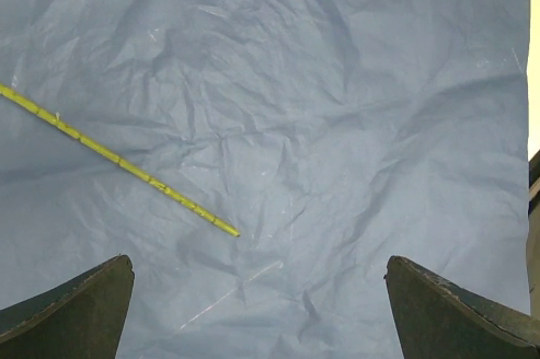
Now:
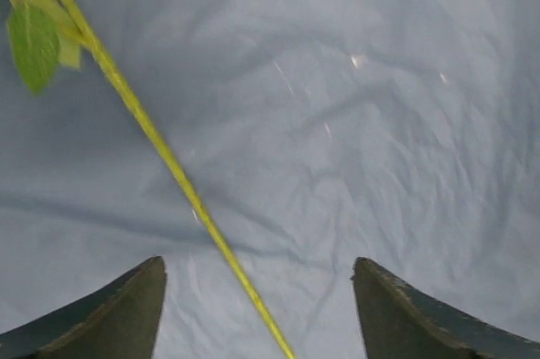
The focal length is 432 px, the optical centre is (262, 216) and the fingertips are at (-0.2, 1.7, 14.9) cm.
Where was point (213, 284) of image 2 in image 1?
[127, 195]
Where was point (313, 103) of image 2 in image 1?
[115, 7]
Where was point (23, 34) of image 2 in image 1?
out of view
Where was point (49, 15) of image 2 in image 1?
out of view
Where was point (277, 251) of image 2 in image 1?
[161, 142]
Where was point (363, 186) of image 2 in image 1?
[196, 54]
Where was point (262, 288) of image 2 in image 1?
[170, 181]
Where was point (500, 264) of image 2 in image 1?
[371, 69]
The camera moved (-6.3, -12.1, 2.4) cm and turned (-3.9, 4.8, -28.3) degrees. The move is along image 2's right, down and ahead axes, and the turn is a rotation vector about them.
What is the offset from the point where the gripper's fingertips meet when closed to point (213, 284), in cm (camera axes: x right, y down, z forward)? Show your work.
In image 1: (127, 195)
Lens distortion: small
With the camera's turn undone = (127, 195) rotated by (3.9, -4.8, 28.3) degrees = (121, 92)
Disparity in y = 92 − 284 = -192 px
Pixels from centre = 92 − 216 = -124 px
Depth = (focal length × move down − pixels from centre × move ahead) ÷ disparity = (432 × (-12.1) − (-124) × 2.4) ÷ (-192) = (-5227.2 − (-297.6)) ÷ (-192) = -4929.6 ÷ (-192) = 25.7 cm
Right of the camera = (x − centre x) × depth ÷ focal length = (213 − 262) × 25.7 ÷ 432 = -2.9 cm
Down from the camera = (y − centre y) × depth ÷ focal length = (284 − 216) × 25.7 ÷ 432 = 4.0 cm
Offset = (right, down, depth) − fingertips = (-2.9, 4.0, 25.7) − (-0.2, 1.7, 14.9) = (-2.7, 2.3, 10.8) cm
If I closed now, would that point be between the fingertips? no
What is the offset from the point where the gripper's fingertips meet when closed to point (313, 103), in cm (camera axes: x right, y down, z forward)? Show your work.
In image 1: (115, 7)
Lens distortion: small
With the camera's turn undone = (115, 7) rotated by (3.9, -4.8, 28.3) degrees = (201, -92)
Disparity in y = -92 − 103 = -195 px
Pixels from centre = -92 − 216 = -308 px
Depth = (focal length × move down − pixels from centre × move ahead) ÷ disparity = (432 × (-12.1) − (-308) × 2.4) ÷ (-195) = (-5227.2 − (-739.2)) ÷ (-195) = -4488 ÷ (-195) = 23.0 cm
Right of the camera = (x − centre x) × depth ÷ focal length = (313 − 262) × 23.0 ÷ 432 = 2.7 cm
Down from the camera = (y − centre y) × depth ÷ focal length = (103 − 216) × 23.0 ÷ 432 = -6.0 cm
Offset = (right, down, depth) − fingertips = (2.7, -6.0, 23.0) − (-0.2, 1.7, 14.9) = (2.9, -7.7, 8.1) cm
If I closed now, would that point be between the fingertips? no
